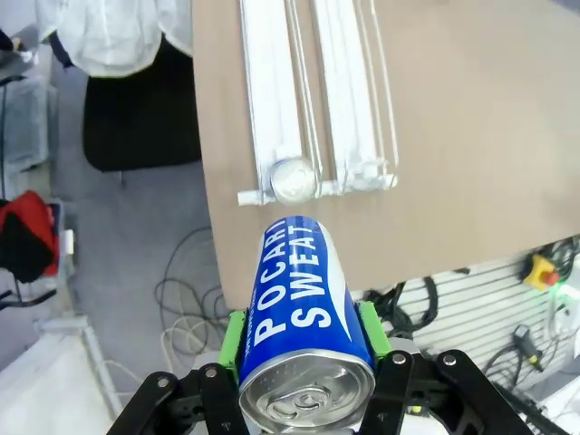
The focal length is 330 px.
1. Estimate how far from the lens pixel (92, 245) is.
about 131.7cm
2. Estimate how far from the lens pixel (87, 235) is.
about 130.7cm
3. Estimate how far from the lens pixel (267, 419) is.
about 11.2cm
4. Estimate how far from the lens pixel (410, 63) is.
about 48.0cm
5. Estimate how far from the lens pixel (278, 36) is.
about 44.1cm
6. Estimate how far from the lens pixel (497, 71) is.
about 50.2cm
